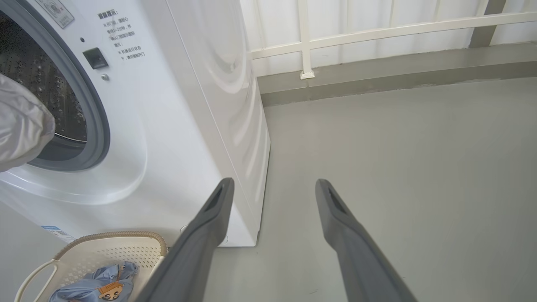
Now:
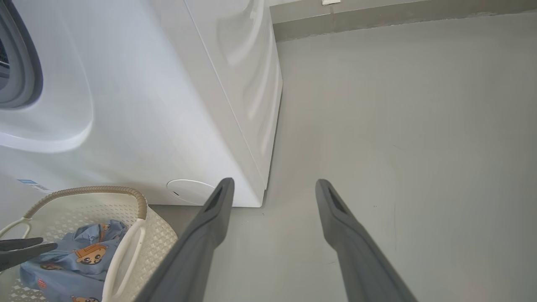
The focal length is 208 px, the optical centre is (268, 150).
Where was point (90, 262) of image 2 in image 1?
[110, 298]
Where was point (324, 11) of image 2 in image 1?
[301, 85]
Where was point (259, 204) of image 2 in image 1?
[253, 244]
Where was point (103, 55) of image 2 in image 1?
[164, 145]
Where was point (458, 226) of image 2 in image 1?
[407, 255]
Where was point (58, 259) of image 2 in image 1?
[83, 295]
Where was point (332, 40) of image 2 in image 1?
[310, 106]
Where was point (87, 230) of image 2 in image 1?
[107, 269]
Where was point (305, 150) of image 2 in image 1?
[290, 198]
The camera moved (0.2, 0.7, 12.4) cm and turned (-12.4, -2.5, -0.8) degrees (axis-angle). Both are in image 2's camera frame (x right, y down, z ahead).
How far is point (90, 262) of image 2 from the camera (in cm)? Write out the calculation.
In image 1: (110, 298)
Lens distortion: too large to triangulate
Estimated depth: about 33.6 cm
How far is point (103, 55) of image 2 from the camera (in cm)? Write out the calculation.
In image 1: (164, 145)
Lens distortion: too large to triangulate
Estimated depth: about 16.6 cm
